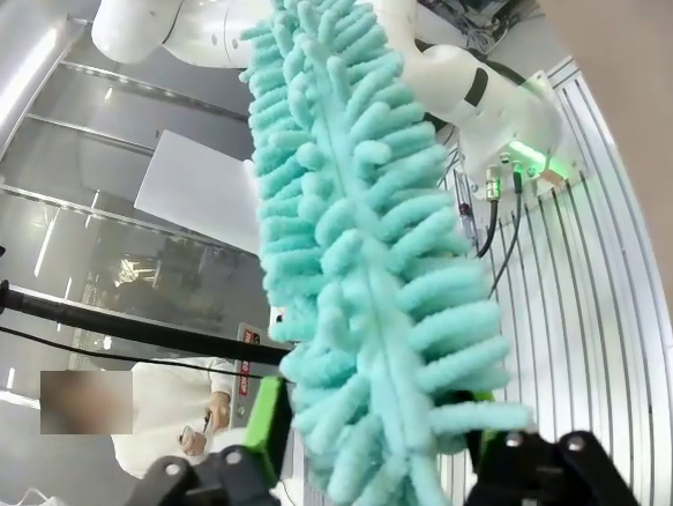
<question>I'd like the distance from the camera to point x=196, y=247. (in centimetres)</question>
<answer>The depth is 302.0 cm.</answer>
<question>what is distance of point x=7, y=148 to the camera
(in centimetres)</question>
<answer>The camera is 249.1 cm from point x=7, y=148.</answer>
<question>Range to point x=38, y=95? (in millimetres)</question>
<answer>Point x=38, y=95 sits about 2678 mm away.</answer>
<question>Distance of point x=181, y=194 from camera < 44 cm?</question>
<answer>no</answer>
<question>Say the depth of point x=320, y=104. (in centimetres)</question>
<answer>Its depth is about 13.4 cm.</answer>
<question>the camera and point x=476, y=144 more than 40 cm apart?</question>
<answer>yes</answer>
